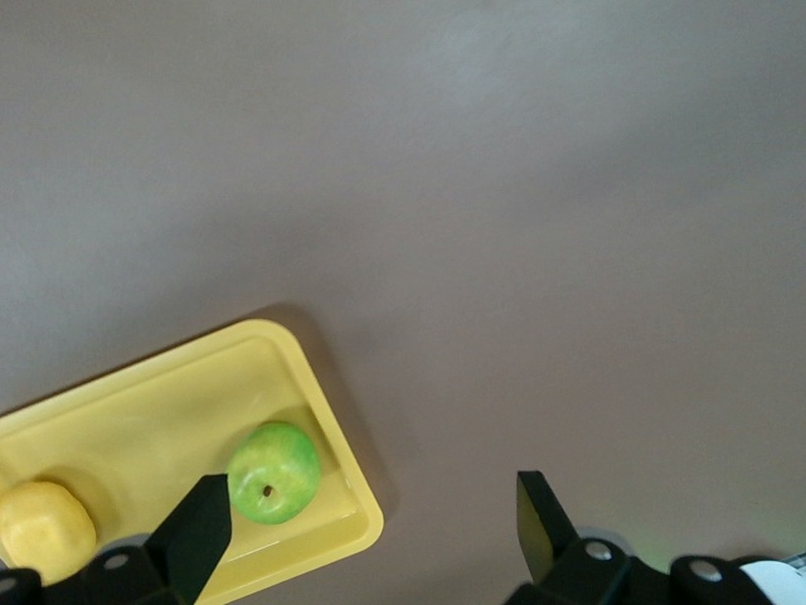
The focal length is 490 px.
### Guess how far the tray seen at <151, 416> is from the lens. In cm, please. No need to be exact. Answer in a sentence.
The tray seen at <151, 416> has a depth from the camera of 44cm.

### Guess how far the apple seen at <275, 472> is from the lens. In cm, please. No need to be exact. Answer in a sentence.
The apple seen at <275, 472> has a depth from the camera of 40cm.

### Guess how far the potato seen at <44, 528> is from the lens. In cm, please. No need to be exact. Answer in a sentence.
The potato seen at <44, 528> has a depth from the camera of 41cm.

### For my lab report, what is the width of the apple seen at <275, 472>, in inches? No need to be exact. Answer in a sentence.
To grasp the apple seen at <275, 472>, the gripper must open about 3in.

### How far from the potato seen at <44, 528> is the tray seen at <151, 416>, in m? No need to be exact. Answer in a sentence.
From the tray seen at <151, 416> to the potato seen at <44, 528> it is 0.12m.

